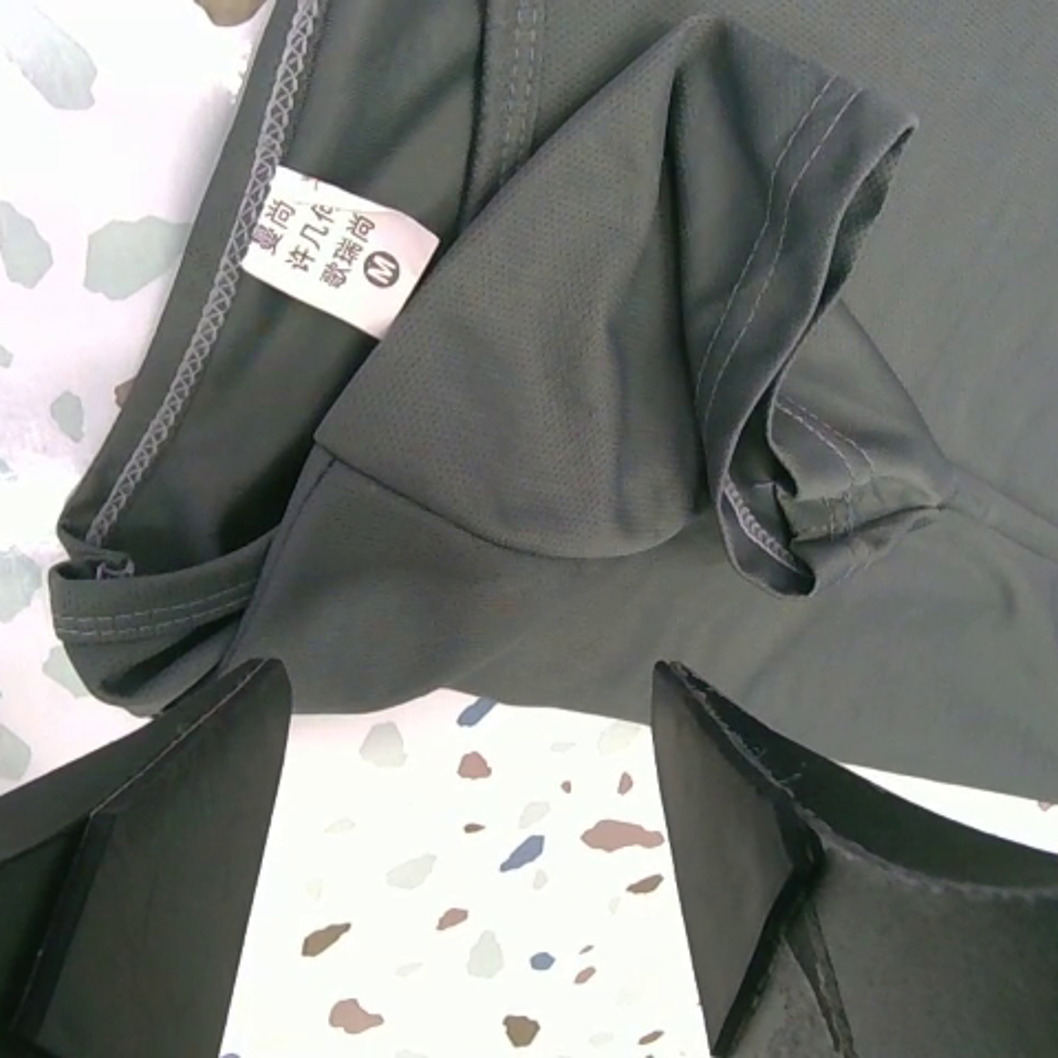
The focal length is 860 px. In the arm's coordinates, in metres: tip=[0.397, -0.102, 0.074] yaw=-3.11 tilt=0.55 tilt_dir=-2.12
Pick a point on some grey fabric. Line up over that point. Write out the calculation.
Grey fabric: at (664, 287)
Where the gripper would land: (411, 578)
Offset right in the picture ≈ 0.060 m
Offset up in the picture ≈ 0.059 m
Picture right, in the arm's axes = (cos(yaw), sin(yaw)) = (cos(-3.11), sin(-3.11)) = (-1.000, -0.032)
Picture up, in the arm's axes = (-sin(yaw), cos(yaw)) = (0.032, -1.000)
Move = offset right × picture right + offset up × picture up = 0.060 × (-1.000, -0.032) + 0.059 × (0.032, -1.000) = (-0.058, -0.061) m
Goal = tip + move = (0.397, -0.102) + (-0.058, -0.061) = (0.339, -0.163) m
Distance to move = √((-0.058)² + (-0.061)²) = 0.084 m
Lined up to begin with (within 0.02 m)? 0.084 ≥ 0.02, so no
